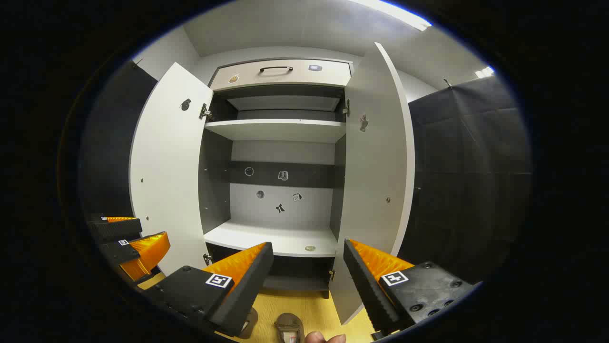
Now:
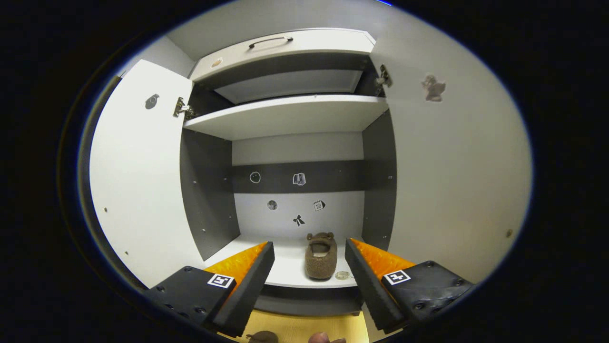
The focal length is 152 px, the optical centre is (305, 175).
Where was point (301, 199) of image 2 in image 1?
[283, 191]
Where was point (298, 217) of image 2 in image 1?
[279, 205]
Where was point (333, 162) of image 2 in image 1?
[310, 164]
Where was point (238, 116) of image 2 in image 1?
[244, 125]
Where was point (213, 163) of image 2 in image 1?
[218, 157]
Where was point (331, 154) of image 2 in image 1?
[309, 158]
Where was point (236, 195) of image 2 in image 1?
[231, 184]
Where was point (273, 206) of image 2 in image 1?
[261, 196]
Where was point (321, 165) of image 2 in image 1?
[301, 166]
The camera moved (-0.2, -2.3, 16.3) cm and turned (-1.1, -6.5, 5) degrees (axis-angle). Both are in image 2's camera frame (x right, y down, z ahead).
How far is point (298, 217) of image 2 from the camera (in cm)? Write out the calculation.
Match in image 1: (279, 205)
Lens distortion: too large to triangulate
Estimated depth ~ 55.7 cm
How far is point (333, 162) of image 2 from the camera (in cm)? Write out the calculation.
Match in image 1: (310, 164)
Lens distortion: small
Without the rotation = (310, 164) rotated by (1.1, 6.5, -5) degrees = (326, 160)
Shift in x = 326 - 333 = -7 px, too small to triangulate
Estimated depth ~ 54.6 cm
